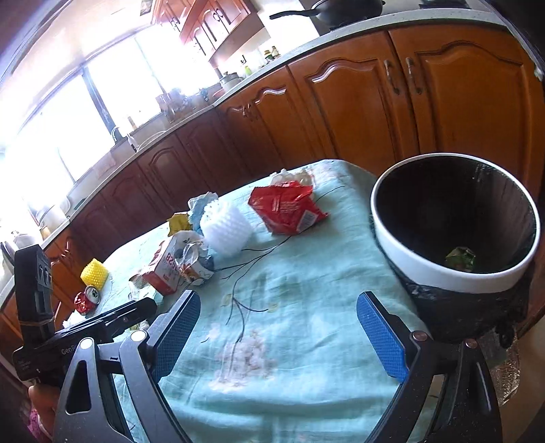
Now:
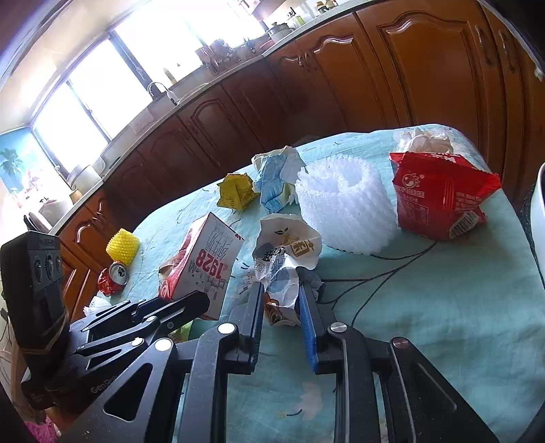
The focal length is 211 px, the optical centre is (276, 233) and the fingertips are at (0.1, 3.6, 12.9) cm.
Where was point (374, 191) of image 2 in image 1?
[231, 213]
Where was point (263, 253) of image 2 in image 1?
[178, 254]
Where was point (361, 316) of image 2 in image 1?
[240, 281]
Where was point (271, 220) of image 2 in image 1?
[180, 233]
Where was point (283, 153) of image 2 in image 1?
[205, 197]
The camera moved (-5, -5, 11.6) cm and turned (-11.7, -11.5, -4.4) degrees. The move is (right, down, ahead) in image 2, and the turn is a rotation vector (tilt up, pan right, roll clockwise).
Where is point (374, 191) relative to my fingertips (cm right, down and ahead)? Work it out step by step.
Match in image 1: (231, 213)
Lens distortion: too large to triangulate
Depth ≈ 12.2 cm
Right of the camera ≈ 6.2 cm
Down from the camera ≈ -2.7 cm
Offset = (right, down, depth) - fingertips = (6.2, -2.7, 12.2) - (0.1, 3.6, 12.9) = (6.1, -6.3, -0.7) cm
Between the fingers? no
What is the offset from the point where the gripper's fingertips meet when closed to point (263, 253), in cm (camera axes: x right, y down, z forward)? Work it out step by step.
Match in image 1: (178, 254)
Lens distortion: small
Without the rotation = (178, 254) rotated by (11.7, 11.5, 4.4) degrees = (226, 205)
Parallax in y = 205 - 253 = -48 px
Pixels from centre = 205 - 233 = -28 px
Depth = (focal length × move down - pixels from centre × move ahead) / parallax = (211 × (-5) - (-28) × 11.6) / (-48) = (-1055 - (-324.8)) / (-48) = -730.2 / (-48) = 15.2 cm
Right of the camera = (x - centre x) × depth / focal length = (263 - 276) × 15.2 / 211 = -0.9 cm
Down from the camera = (y - centre y) × depth / focal length = (253 - 233) × 15.2 / 211 = 1.4 cm
Offset = (right, down, depth) - fingertips = (-0.9, 1.4, 15.2) - (0.1, 3.6, 12.9) = (-1.0, -2.2, 2.3) cm
Between the fingers? no
